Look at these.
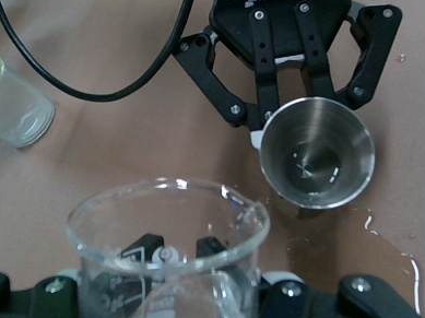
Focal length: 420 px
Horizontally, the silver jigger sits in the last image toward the right.
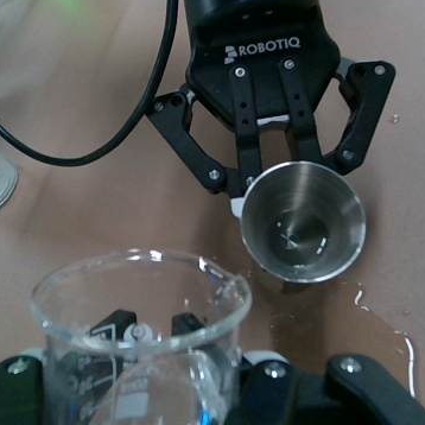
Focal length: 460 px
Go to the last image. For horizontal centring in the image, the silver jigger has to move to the left.
